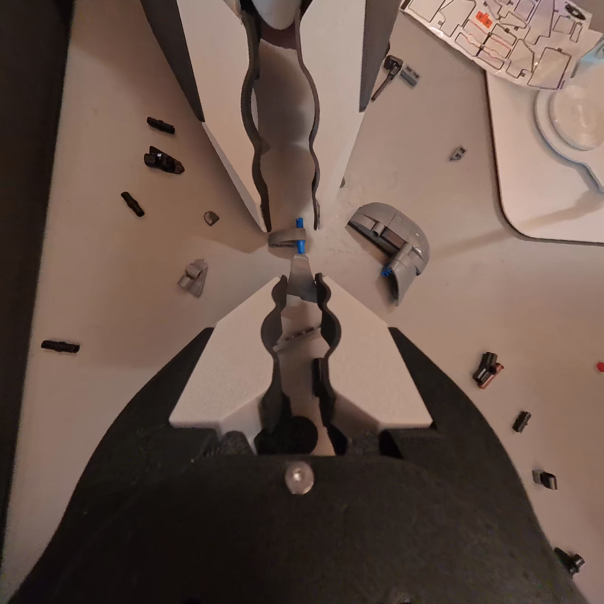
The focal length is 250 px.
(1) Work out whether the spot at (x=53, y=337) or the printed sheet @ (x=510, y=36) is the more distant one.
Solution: printed sheet @ (x=510, y=36)
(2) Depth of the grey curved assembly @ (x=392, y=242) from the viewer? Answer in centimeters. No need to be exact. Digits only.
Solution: 17
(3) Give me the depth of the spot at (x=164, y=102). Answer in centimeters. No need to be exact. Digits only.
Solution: 17
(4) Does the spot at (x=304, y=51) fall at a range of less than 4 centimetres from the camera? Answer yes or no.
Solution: No
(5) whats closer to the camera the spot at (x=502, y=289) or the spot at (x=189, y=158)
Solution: spot at (x=189, y=158)
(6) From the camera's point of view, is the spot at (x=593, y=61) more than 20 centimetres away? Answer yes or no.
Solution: Yes
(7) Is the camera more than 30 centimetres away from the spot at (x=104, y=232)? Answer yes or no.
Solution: No
